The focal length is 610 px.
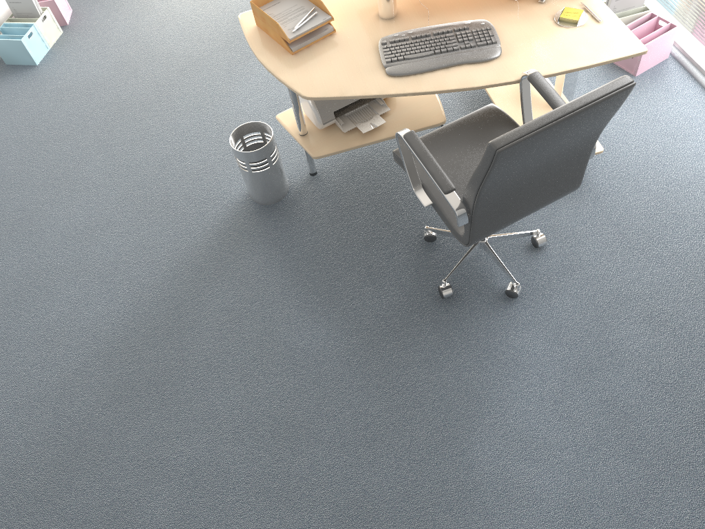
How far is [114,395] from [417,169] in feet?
5.12

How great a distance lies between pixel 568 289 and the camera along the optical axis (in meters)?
2.59

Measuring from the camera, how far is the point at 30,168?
3470mm

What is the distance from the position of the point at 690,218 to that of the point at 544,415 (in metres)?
1.19

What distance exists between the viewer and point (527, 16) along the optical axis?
2520 millimetres

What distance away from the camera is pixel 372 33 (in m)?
2.58

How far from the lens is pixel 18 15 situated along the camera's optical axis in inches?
162

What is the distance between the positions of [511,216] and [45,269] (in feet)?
7.42

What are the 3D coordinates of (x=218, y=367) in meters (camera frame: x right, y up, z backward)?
(-0.57, -0.43, -2.58)

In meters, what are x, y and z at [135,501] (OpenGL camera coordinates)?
(-0.82, -0.89, -2.29)

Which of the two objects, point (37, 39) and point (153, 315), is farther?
point (37, 39)

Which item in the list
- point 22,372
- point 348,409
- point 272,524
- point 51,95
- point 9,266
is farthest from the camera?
point 51,95

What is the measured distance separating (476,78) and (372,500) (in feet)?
5.30

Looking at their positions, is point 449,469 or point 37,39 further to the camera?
point 37,39

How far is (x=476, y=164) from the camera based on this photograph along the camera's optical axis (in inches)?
92.3

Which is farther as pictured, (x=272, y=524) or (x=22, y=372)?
(x=22, y=372)

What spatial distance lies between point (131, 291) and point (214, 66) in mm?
1671

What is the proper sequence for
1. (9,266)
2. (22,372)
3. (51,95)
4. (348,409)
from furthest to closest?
(51,95)
(9,266)
(22,372)
(348,409)

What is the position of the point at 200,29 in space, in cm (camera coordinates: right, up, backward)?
(-101, 156, -407)

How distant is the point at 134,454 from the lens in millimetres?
2398

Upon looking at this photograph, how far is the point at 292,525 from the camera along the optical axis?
2173 millimetres

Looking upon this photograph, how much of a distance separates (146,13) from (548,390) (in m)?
3.69

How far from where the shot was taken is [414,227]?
9.46 ft
